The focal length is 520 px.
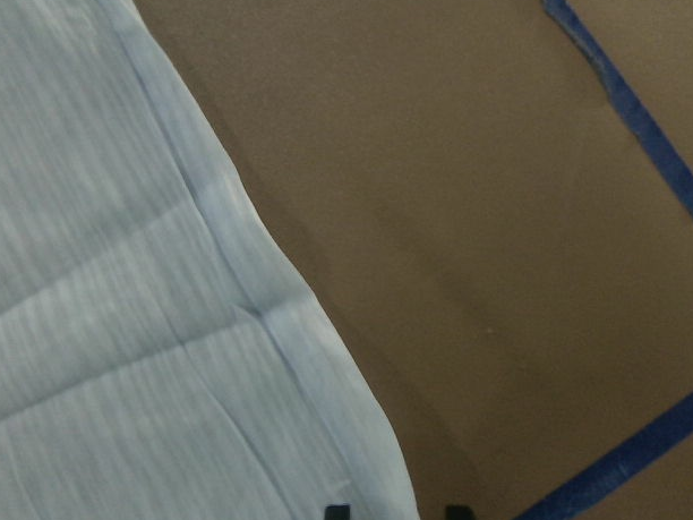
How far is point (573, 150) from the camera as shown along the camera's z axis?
181mm

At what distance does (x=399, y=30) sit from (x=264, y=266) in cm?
9.9

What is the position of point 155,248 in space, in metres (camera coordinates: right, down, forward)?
(-0.061, -0.004, 0.169)

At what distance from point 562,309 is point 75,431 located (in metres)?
0.155

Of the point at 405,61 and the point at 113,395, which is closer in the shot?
the point at 113,395

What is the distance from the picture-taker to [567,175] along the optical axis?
7.05 inches

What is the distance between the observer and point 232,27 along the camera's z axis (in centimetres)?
18.6

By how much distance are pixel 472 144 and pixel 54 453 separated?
16.3 cm

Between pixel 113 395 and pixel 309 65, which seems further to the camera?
pixel 309 65

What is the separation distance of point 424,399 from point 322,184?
77 millimetres

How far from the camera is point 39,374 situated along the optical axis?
0.521 feet

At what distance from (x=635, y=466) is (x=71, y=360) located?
176 millimetres

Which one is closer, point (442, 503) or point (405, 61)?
point (442, 503)

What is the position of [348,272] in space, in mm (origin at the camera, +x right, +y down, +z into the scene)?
(1, 4, 171)

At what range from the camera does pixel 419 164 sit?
7.01 inches

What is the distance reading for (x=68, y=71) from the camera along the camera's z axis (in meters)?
0.178

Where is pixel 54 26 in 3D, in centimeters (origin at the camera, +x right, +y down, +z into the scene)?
(-10.1, -8.1, 18.1)

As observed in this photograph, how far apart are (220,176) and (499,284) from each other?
0.322 feet

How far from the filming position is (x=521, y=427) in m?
0.163

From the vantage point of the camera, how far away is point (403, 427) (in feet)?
0.531

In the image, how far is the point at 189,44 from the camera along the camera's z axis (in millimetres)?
184
